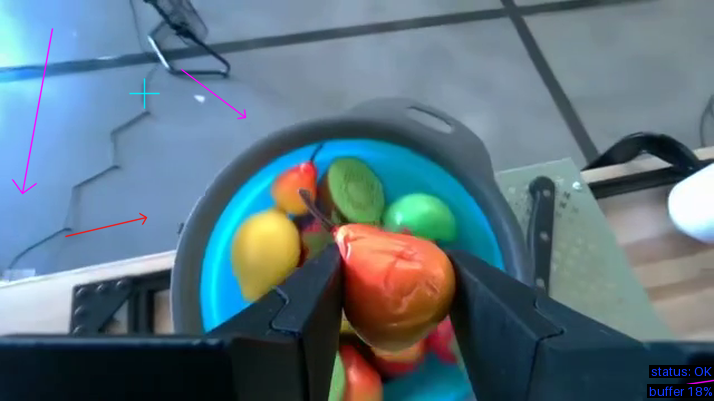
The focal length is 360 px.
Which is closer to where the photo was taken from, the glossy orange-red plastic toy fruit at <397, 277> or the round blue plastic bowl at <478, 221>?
the glossy orange-red plastic toy fruit
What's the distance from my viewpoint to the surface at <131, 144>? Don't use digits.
one hundred forty-six centimetres
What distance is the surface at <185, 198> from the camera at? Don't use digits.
one hundred thirty-eight centimetres
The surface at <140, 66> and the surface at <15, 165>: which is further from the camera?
the surface at <140, 66>
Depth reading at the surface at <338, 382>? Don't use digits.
nineteen centimetres
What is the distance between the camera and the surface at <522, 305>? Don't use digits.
seven centimetres
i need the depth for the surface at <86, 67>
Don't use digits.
one hundred sixty-one centimetres
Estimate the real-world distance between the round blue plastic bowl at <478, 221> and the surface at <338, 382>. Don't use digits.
thirteen centimetres
